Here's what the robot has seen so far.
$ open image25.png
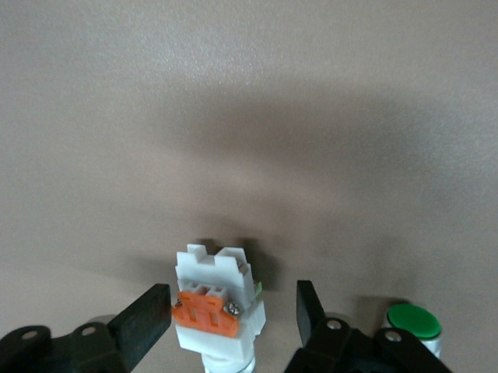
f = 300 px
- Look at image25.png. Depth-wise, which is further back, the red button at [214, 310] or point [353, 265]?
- Point [353, 265]
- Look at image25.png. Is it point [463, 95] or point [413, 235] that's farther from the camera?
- Point [413, 235]
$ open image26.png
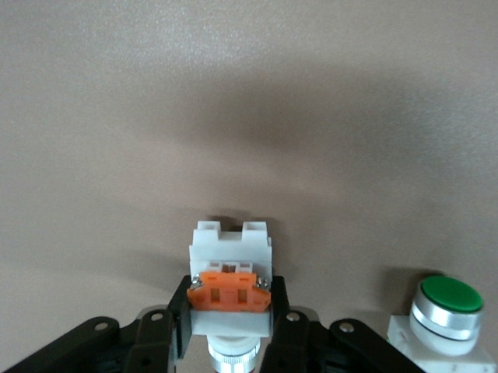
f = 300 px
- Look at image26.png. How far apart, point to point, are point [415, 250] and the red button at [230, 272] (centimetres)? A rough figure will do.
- Approximately 9cm
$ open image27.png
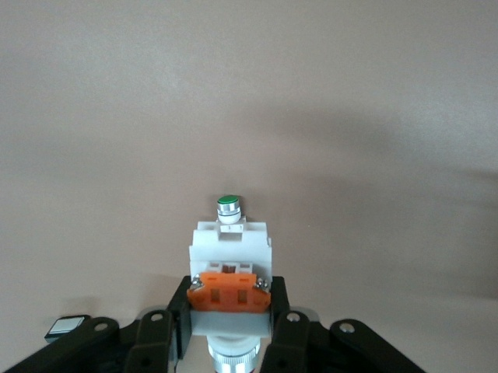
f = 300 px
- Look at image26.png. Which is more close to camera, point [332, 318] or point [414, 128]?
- Point [414, 128]
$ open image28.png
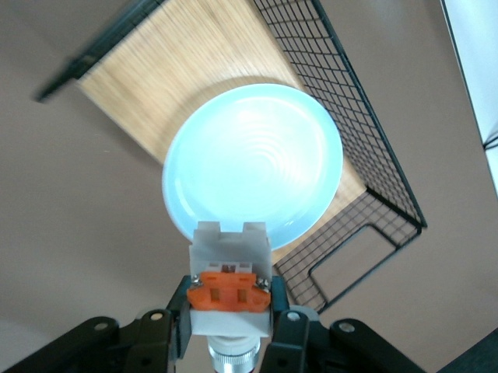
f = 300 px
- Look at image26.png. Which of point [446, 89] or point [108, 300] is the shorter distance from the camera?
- Point [446, 89]
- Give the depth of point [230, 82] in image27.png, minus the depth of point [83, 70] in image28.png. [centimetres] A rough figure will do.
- 11cm
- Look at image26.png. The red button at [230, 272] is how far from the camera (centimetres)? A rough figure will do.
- Approximately 14cm
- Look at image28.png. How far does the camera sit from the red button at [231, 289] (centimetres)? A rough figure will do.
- Approximately 13cm
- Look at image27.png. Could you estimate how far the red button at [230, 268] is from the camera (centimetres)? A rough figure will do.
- Approximately 15cm
